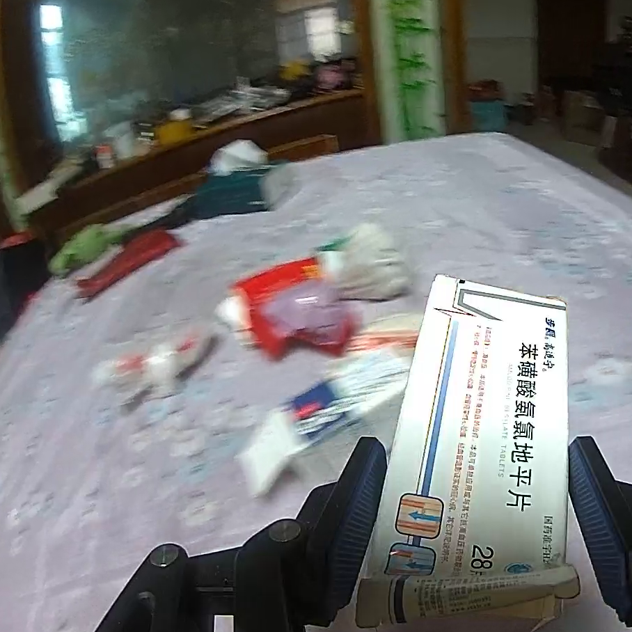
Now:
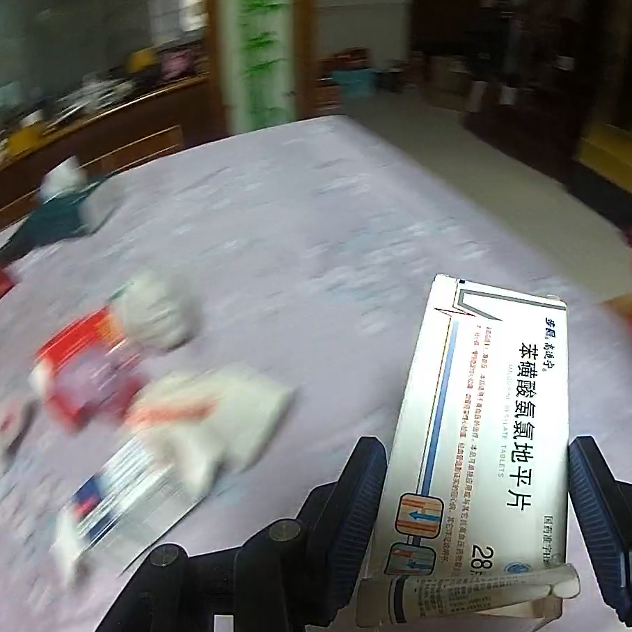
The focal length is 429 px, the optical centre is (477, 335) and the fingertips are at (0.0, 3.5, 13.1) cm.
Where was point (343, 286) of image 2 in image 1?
[553, 263]
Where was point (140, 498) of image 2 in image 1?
[382, 403]
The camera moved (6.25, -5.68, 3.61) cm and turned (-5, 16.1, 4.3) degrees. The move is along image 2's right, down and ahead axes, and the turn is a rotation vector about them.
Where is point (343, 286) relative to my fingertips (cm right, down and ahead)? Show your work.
In image 1: (553, 263)
Lens distortion: too large to triangulate
Depth ≈ 32.3 cm
Right of the camera ≈ -10.5 cm
Down from the camera ≈ -3.8 cm
Offset = (right, down, depth) - fingertips = (-10.5, -3.8, 32.3) - (0.0, 3.5, 13.1) = (-10.5, -7.3, 19.2) cm
Between the fingers? no
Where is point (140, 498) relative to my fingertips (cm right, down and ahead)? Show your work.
In image 1: (382, 403)
Lens distortion: too large to triangulate
Depth ≈ 14.3 cm
Right of the camera ≈ -15.7 cm
Down from the camera ≈ 7.6 cm
Offset = (right, down, depth) - fingertips = (-15.7, 7.6, 14.3) - (0.0, 3.5, 13.1) = (-15.7, 4.1, 1.2) cm
Between the fingers? no
